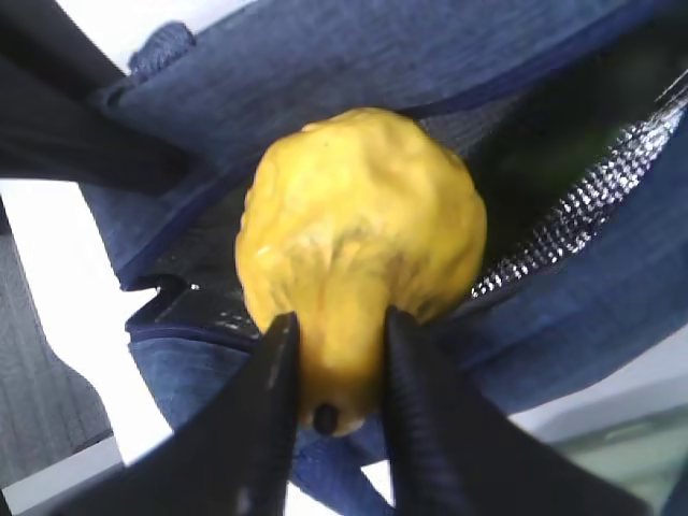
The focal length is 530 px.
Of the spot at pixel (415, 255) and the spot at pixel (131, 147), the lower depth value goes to the spot at pixel (415, 255).
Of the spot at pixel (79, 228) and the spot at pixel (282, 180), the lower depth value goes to the spot at pixel (282, 180).
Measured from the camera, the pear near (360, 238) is 119 millimetres away.
